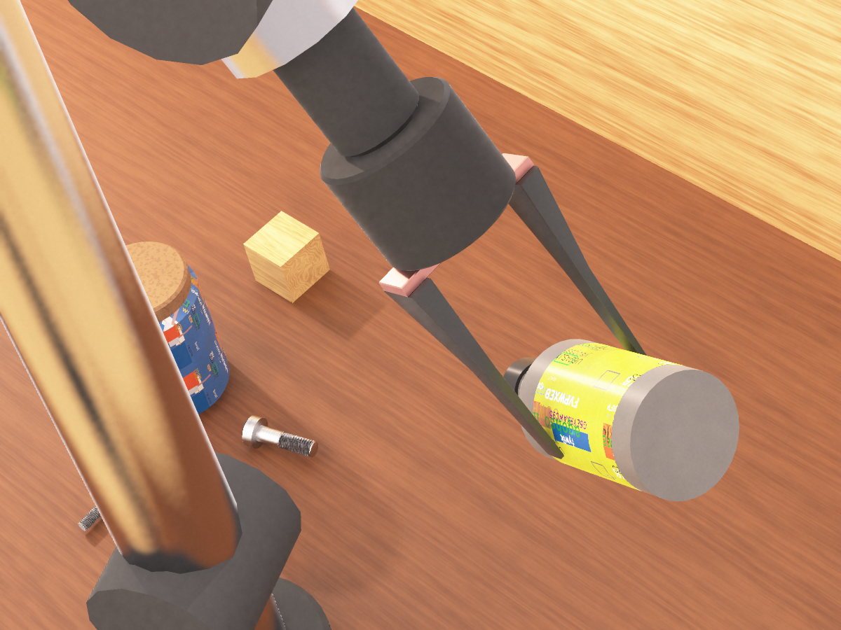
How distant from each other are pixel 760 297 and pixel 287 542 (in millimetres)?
429

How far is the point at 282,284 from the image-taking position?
5.312 ft

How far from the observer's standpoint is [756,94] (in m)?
1.836

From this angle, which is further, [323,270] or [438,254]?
[323,270]

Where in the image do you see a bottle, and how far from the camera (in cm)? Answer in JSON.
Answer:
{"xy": [630, 416], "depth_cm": 97.1}

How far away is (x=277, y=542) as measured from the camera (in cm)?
130.7

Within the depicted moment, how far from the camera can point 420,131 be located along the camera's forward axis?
93.4 cm

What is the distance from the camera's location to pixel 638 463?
972mm

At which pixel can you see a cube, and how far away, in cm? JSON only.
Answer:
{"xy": [286, 256], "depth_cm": 160.4}

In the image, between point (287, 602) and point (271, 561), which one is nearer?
point (271, 561)

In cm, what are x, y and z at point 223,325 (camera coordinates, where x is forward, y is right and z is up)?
(162.6, -14.8, -0.8)

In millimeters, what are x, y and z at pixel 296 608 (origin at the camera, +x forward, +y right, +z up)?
(1402, -80, -191)

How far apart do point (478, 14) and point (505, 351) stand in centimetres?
60.8

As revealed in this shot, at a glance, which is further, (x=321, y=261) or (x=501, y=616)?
(x=321, y=261)

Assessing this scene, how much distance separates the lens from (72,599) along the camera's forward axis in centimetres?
148.1

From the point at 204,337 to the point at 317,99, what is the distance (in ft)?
2.029

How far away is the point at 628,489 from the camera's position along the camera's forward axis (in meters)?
1.462

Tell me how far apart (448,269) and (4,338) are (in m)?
0.345

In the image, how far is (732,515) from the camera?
1434 millimetres
